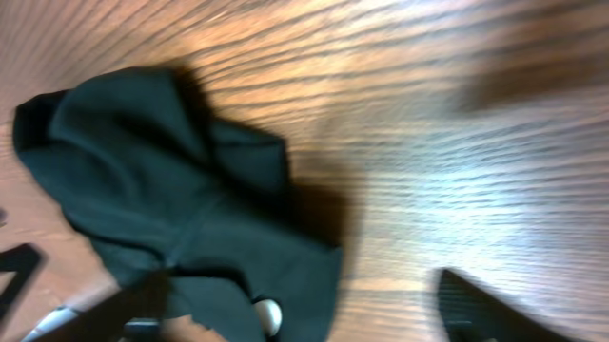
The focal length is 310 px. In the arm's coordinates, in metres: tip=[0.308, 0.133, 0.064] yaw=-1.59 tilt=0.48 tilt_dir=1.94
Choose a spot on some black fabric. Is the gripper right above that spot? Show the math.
Black fabric: pixel (145, 167)
Spot straight below the gripper: (369, 164)
Error right in the picture ≈ -0.115 m
Error up in the picture ≈ -0.014 m
Picture right, in the arm's axes = (cos(yaw), sin(yaw)) = (cos(-1.59), sin(-1.59)) = (-0.019, -1.000)
Picture up, in the arm's axes = (-sin(yaw), cos(yaw)) = (1.000, -0.019)
Move = error right × picture right + error up × picture up = -0.115 × (-0.019, -1.000) + (-0.014) × (1.000, -0.019) = (-0.012, 0.115) m
New position = tip + move = (0.308, 0.133) + (-0.012, 0.115) = (0.296, 0.248) m
Length of the move = √((-0.012)² + 0.115²) = 0.116 m
Lined up (within 0.02 m)? 0.116 ≥ 0.02, so no
